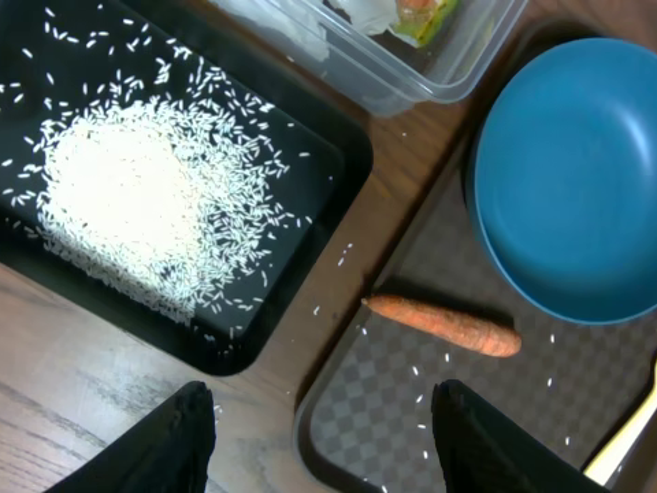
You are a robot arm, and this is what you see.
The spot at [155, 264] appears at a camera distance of 30.4 centimeters.
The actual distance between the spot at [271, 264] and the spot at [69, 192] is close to 14.4 centimeters.
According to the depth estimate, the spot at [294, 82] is 30.4 centimeters from the camera.
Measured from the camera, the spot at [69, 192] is 29.1 centimeters away.
